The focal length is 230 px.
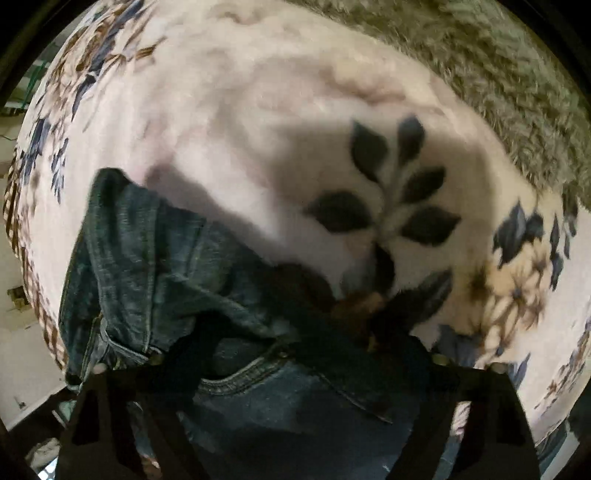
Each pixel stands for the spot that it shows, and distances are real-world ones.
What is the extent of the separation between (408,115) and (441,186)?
0.039 m

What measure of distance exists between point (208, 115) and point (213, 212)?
55mm

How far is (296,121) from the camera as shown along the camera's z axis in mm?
96

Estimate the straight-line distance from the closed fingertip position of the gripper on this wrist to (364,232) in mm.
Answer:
61

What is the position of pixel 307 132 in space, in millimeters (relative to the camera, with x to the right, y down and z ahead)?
(4, -54, 96)

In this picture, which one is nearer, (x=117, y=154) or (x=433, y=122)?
(x=433, y=122)

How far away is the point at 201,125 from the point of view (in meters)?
0.101

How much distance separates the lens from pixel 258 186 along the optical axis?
10.2cm

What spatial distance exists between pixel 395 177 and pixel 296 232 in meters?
0.053

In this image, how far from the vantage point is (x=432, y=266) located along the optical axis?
9.8 centimetres

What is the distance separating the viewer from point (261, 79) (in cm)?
9.3

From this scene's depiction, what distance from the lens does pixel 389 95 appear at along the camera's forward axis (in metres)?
0.087

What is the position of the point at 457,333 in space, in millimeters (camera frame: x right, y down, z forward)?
(92, 49, 99)

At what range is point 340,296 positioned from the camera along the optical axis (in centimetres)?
10.2

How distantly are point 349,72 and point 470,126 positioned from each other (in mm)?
72

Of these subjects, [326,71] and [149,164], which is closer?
[326,71]

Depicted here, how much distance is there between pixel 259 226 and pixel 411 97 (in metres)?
0.103

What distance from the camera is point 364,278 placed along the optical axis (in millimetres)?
101

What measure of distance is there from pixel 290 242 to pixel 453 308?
0.097m

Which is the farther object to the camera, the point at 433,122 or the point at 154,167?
the point at 154,167

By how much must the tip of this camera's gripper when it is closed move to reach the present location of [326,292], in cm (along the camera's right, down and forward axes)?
(1.3, -1.4, -2.8)

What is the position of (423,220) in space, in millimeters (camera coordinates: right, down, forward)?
(60, -14, 96)

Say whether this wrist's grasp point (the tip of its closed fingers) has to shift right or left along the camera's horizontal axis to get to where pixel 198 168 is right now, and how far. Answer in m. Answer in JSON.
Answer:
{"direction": "left", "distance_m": 0.052}

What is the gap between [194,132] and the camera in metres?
0.102
